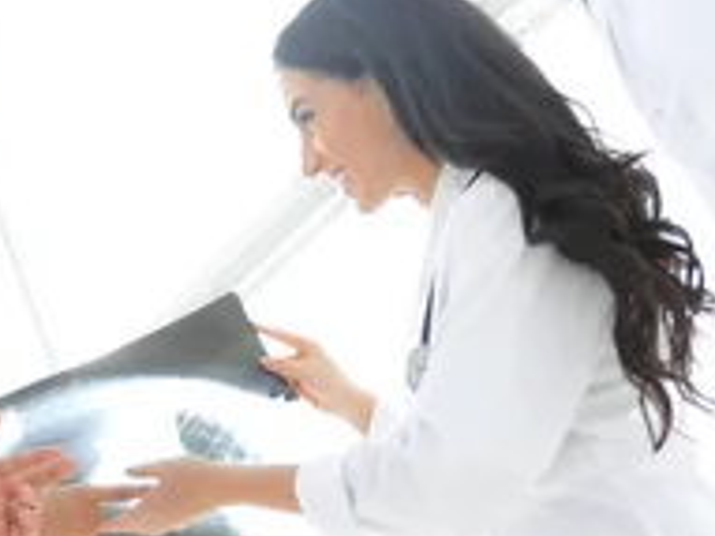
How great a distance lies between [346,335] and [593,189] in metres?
1.09

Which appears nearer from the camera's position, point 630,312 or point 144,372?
point 630,312

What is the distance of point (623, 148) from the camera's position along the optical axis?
1.88m

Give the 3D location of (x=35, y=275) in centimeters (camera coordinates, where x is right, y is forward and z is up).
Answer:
(-69, 315, -2)

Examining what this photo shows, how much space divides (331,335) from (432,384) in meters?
1.14

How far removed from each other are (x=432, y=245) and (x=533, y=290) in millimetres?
190

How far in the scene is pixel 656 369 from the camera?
1455 millimetres

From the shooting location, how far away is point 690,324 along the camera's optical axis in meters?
1.50

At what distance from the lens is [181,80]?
2.99 m

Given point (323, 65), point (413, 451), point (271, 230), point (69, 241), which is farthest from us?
point (69, 241)

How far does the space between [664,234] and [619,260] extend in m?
0.11

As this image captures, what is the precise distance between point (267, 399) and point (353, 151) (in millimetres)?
338

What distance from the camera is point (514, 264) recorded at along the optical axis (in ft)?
4.76

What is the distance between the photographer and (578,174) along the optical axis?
60.6 inches

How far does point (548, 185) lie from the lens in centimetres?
150

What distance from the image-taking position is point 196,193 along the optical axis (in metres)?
2.96

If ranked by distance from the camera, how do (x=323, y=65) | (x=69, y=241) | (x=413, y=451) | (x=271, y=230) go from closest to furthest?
(x=413, y=451) → (x=323, y=65) → (x=271, y=230) → (x=69, y=241)

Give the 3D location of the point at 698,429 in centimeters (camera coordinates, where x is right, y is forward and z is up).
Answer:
(36, 167, -18)

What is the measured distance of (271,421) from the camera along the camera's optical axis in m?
1.88

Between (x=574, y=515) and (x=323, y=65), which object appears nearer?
(x=574, y=515)

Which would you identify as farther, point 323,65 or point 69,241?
point 69,241

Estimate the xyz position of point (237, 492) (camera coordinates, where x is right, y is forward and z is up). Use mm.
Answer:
(-130, 1605, -244)

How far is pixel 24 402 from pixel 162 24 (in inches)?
57.9
